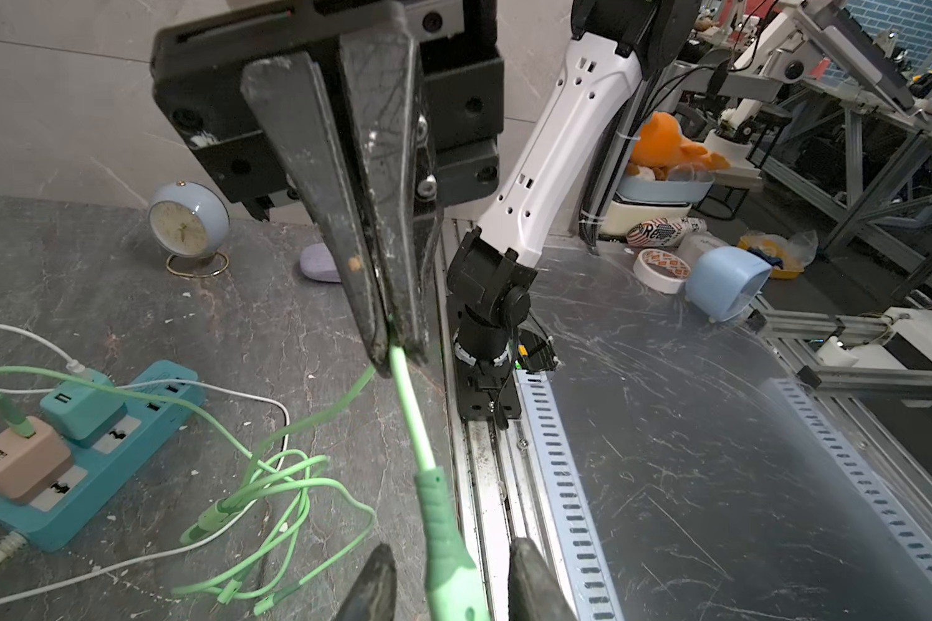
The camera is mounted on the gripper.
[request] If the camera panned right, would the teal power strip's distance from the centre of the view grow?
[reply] yes
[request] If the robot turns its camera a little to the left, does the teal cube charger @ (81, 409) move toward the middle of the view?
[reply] yes
